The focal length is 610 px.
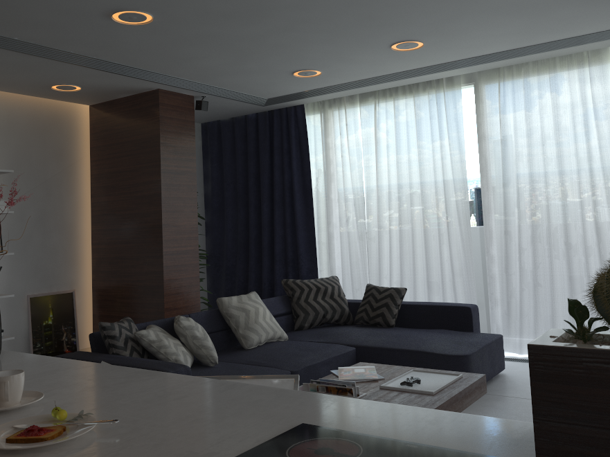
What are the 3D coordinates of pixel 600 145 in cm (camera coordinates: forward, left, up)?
(497, -242, 68)

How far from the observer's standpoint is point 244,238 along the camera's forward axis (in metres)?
7.17

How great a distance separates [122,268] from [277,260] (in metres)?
1.72

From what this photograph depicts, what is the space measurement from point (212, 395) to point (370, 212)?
474 cm

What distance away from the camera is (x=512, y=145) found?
5.43 meters

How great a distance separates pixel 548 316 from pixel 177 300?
3284mm

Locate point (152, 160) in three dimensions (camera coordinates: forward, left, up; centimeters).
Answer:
(565, 142, 63)

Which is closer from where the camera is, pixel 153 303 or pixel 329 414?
pixel 329 414

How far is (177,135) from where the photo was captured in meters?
5.78

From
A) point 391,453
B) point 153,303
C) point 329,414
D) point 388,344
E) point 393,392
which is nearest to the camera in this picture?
point 391,453

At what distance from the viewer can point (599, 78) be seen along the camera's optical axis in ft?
16.3

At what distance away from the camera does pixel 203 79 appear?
5.35 m

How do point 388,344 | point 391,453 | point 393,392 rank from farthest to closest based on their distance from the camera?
1. point 388,344
2. point 393,392
3. point 391,453

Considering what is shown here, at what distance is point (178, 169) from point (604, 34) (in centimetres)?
379

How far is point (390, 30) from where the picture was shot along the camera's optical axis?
13.8ft

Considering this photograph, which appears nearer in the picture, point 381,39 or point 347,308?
point 381,39

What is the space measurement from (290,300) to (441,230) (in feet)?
5.21

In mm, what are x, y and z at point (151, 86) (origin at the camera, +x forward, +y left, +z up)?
(5493, 1403, 1296)

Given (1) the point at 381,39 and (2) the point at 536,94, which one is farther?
(2) the point at 536,94

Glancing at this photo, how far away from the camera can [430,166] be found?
5943 mm

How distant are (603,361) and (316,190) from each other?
18.6ft

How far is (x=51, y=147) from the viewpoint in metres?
5.97

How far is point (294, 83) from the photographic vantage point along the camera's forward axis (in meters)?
5.64
